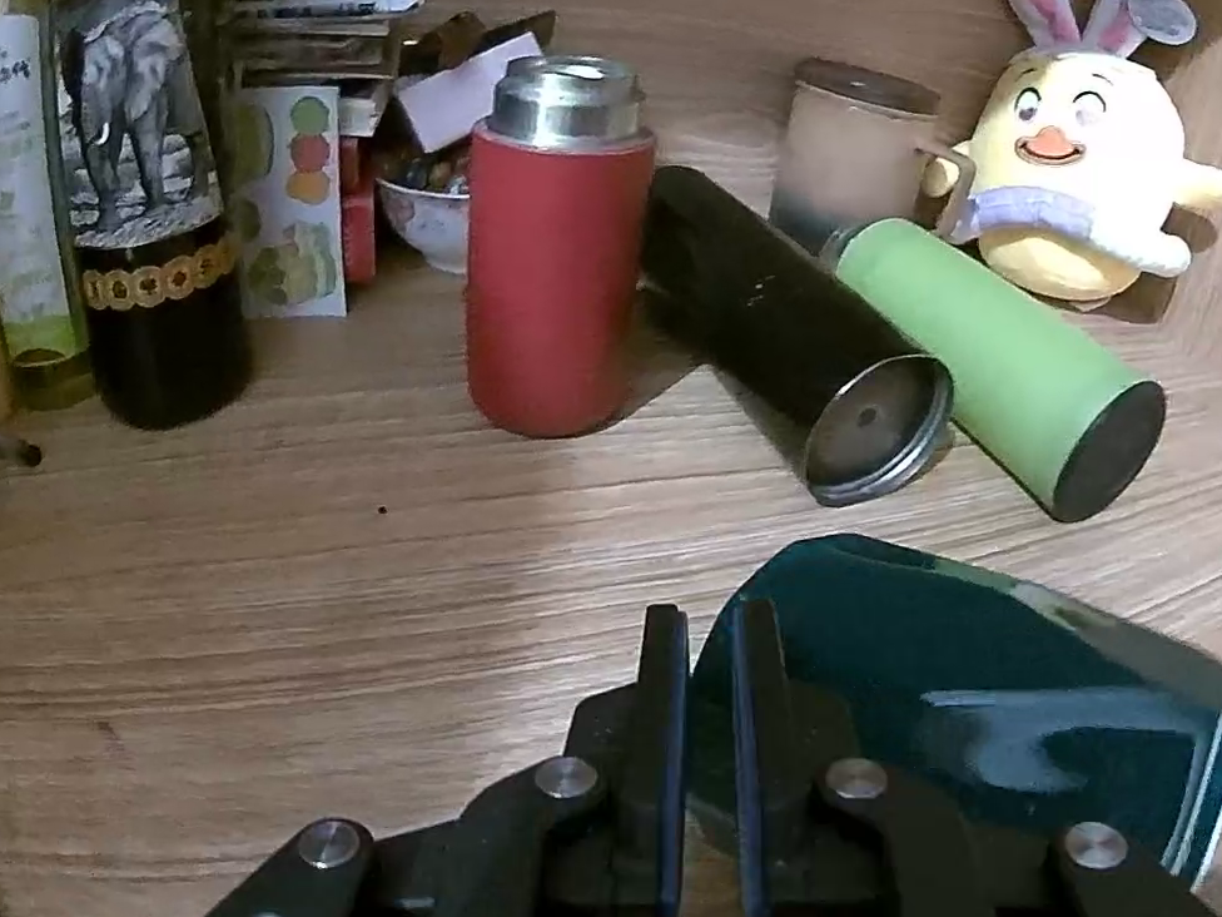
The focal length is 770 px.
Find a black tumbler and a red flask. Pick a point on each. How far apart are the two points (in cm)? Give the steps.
Black tumbler: pixel (789, 338), depth ~ 26.2 cm
Red flask: pixel (559, 249), depth ~ 23.3 cm
Gap across the image ~ 7.9 cm
Depth gap = 26.2 - 23.3 = 2.9 cm
Distance = sqrt(gap across the image**2 + depth gap**2) = sqrt(7.9**2 + 2.9**2) = 8.4 cm
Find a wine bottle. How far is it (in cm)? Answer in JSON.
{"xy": [145, 124], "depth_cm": 17.7}
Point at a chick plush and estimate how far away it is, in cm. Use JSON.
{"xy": [1077, 176], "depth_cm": 42.2}
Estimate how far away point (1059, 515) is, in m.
0.281
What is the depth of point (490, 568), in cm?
22.0
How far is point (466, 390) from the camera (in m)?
0.294
